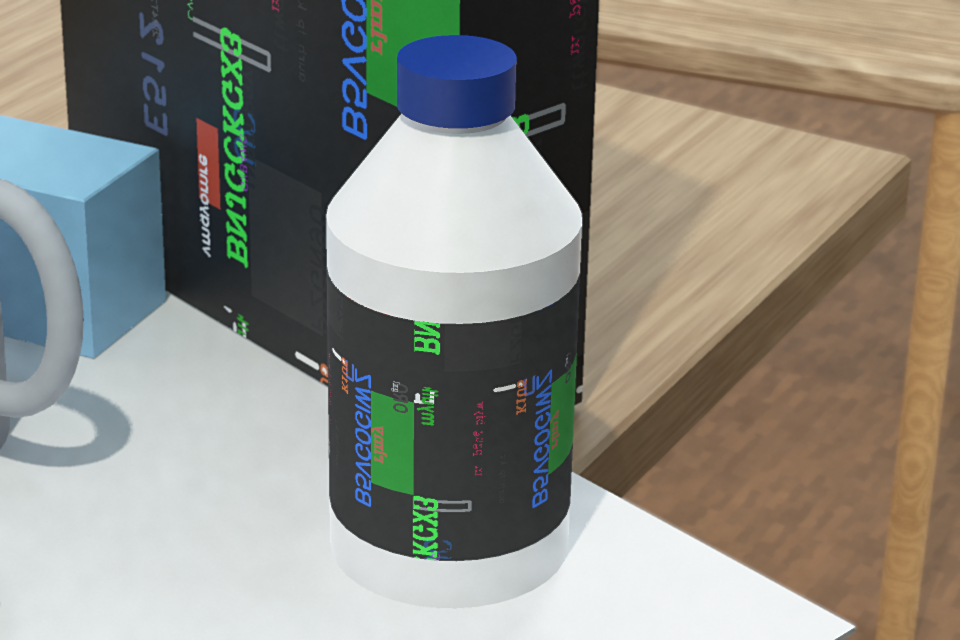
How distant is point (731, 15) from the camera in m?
1.696

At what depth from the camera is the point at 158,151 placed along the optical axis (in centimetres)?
78.8

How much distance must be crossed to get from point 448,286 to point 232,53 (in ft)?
0.538

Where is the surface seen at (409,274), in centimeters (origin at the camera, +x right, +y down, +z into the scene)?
(-1.8, -1.1, 61.7)

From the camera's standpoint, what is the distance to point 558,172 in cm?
71.3

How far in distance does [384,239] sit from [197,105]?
0.170 meters

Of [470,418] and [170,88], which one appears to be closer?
[470,418]

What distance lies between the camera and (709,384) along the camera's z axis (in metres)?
0.807

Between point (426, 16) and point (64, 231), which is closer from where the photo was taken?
point (426, 16)

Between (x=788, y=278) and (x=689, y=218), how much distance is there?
0.166 feet

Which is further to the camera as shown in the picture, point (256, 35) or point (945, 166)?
point (945, 166)

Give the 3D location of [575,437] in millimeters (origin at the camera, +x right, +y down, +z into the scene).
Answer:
(29, 35, 746)

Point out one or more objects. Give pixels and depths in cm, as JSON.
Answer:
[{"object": "bottle", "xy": [452, 342], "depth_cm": 62.4}]

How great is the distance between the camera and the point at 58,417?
2.450ft

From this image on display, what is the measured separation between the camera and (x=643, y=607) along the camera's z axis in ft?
2.179

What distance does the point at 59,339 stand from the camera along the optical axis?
0.681 metres

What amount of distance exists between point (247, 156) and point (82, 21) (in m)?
0.089

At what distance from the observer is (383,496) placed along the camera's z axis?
0.651 m
